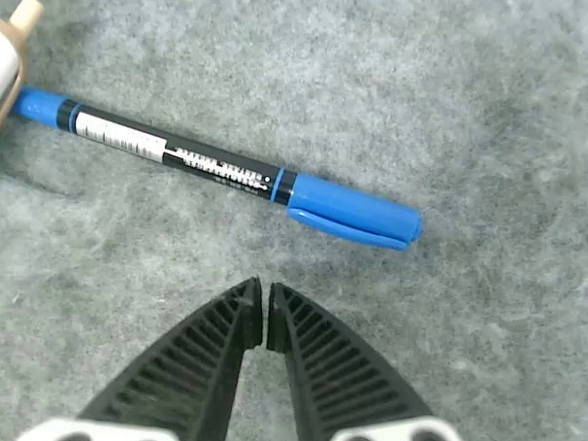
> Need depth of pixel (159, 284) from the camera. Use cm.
13.4 cm.
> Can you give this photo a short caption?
A gripper hovers over a mottled grey surface with a few items on it.
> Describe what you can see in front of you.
A blue and black marker with a white barcode label lies diagonally on a mottled grey surface. The two dark, ridged fingers of my gripper reach in from the bottom, with their tips close together. Part of a tan and white object shows at the top left.
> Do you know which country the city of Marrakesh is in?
Marrakesh is in Morocco.
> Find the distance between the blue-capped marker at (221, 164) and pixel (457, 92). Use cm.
8.0 cm.
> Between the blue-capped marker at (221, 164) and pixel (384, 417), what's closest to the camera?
Pixel (384, 417).
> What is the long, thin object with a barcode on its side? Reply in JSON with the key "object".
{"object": "marker"}
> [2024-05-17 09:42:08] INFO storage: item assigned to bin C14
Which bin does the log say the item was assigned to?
Bin C14
